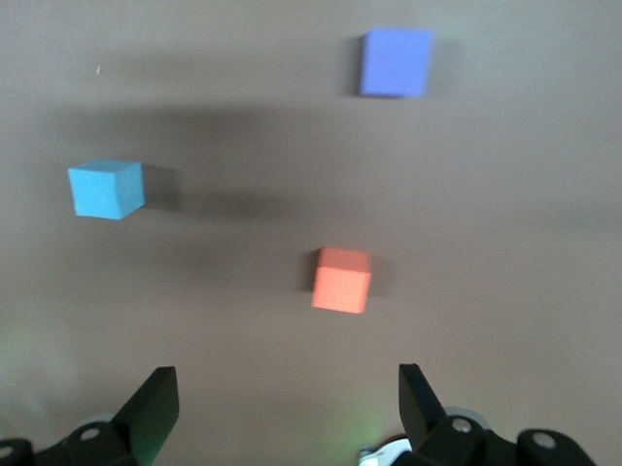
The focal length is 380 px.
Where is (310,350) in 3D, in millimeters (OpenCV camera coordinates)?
(-5, 183, 589)

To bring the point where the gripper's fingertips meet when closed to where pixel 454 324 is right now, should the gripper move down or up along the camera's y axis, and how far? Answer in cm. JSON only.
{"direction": "down", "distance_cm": 7.2}

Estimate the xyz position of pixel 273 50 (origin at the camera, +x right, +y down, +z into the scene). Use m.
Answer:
(-0.045, -0.208, 0.423)

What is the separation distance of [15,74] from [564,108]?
652mm

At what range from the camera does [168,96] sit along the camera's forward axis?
17.85 inches

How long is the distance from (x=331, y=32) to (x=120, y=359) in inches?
23.48

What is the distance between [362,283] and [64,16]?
0.467m

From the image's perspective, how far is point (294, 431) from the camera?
66.4cm

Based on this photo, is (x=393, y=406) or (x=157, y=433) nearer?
(x=157, y=433)

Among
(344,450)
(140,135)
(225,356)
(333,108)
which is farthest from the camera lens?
(344,450)

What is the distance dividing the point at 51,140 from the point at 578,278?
723 mm

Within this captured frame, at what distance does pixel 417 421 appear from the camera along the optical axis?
123 mm

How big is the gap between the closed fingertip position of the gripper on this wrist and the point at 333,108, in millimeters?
349

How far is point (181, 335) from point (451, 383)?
0.436m

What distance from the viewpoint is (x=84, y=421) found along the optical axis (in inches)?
27.78

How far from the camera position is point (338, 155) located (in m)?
0.464

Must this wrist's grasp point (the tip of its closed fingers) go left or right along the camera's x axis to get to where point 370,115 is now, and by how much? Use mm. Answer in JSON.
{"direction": "right", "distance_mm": 78}

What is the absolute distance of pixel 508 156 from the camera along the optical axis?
1.465ft

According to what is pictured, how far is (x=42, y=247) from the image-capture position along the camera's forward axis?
1.818 ft

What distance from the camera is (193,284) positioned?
1.831 ft

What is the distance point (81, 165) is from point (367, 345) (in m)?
0.463

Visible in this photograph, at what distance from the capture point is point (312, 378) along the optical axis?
61.0 centimetres

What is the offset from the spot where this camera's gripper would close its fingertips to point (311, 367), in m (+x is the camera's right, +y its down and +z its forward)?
(0.008, 0.154, 0.438)

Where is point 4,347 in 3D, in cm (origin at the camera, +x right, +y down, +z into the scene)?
(-53.2, 19.4, 64.2)

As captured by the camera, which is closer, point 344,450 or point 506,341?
point 506,341

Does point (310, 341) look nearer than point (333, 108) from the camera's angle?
No

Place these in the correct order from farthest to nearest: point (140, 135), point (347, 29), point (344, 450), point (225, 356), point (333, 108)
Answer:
1. point (344, 450)
2. point (225, 356)
3. point (140, 135)
4. point (333, 108)
5. point (347, 29)
